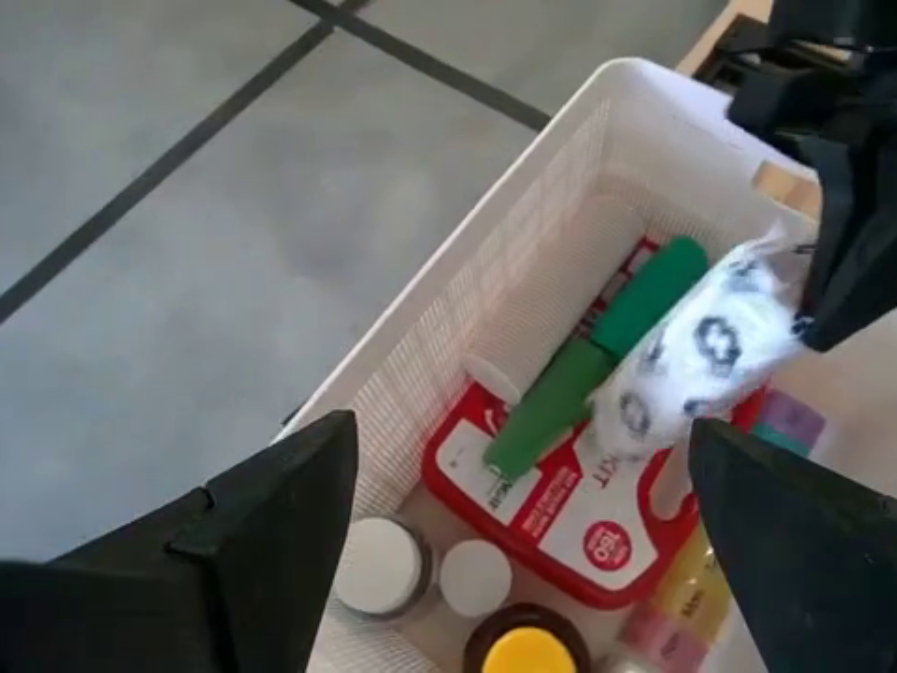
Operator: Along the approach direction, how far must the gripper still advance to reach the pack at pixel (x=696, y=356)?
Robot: approximately 168 mm
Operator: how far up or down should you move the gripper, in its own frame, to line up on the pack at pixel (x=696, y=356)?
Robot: down by 48 mm
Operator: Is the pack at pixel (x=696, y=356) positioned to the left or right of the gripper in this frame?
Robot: right
